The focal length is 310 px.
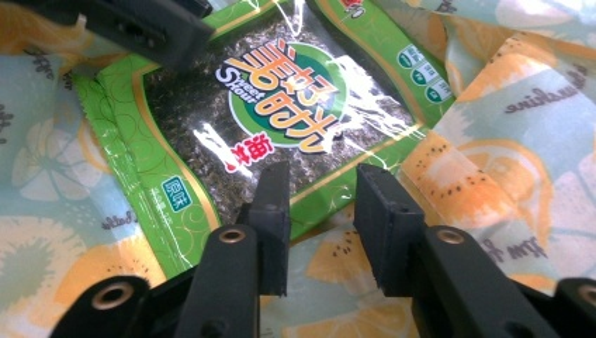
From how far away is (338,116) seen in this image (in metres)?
0.121

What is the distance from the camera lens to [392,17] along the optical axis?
0.133 m

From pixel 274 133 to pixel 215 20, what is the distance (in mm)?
62

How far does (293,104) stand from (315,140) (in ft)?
0.059

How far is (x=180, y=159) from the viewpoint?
118 mm

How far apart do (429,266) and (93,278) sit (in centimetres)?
11.4

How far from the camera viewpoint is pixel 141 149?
120mm

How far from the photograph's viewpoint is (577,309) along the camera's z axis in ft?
0.175

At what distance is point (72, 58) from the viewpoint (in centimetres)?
12.4

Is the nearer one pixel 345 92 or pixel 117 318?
pixel 117 318

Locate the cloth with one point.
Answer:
(492, 175)

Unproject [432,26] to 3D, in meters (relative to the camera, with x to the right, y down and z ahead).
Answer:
(0.056, -0.059, 0.127)

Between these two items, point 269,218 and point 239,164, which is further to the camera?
point 239,164

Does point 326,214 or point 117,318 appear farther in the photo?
point 326,214

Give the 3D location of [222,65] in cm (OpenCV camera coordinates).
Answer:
(-3.2, -4.4, 13.1)

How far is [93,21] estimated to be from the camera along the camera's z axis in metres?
0.098

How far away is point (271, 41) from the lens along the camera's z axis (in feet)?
0.442

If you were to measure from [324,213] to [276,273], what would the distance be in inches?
1.64
